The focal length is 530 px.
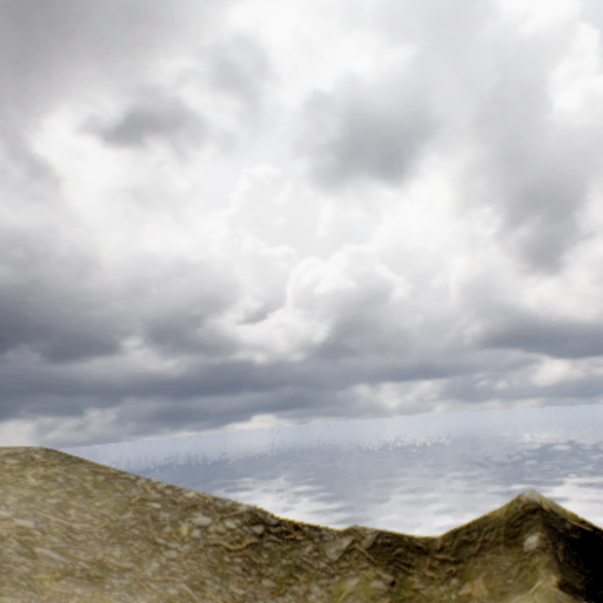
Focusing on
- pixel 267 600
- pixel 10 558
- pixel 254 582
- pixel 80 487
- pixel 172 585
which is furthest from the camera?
pixel 80 487

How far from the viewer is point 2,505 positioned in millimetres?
24029

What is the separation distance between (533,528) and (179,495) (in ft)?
67.0

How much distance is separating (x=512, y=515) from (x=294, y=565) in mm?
12302

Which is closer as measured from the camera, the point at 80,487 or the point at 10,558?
the point at 10,558

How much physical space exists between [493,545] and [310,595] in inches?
395

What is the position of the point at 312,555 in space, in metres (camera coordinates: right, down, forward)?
(0.62, 14.53, 28.48)

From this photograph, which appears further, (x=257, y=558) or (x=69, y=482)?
(x=69, y=482)

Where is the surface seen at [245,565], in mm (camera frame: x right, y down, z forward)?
(-2944, 14286, 26972)

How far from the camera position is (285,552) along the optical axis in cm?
2853

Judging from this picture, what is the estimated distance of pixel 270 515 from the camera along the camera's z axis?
103 ft

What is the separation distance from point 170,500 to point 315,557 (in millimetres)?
9379

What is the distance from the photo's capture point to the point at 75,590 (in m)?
18.2

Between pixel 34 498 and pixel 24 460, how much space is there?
691 centimetres

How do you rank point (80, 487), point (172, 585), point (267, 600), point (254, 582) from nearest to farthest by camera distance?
1. point (172, 585)
2. point (267, 600)
3. point (254, 582)
4. point (80, 487)

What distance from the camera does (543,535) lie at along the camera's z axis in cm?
2591

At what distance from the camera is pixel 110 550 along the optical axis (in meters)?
23.8

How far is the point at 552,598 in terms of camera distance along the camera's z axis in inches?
848

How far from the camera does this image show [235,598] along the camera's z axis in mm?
23791

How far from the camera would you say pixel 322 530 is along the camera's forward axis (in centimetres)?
3056

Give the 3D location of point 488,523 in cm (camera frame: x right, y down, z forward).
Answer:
(1048, 1274, 2846)

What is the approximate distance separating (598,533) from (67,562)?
86.6 ft

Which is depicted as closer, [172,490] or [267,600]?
[267,600]
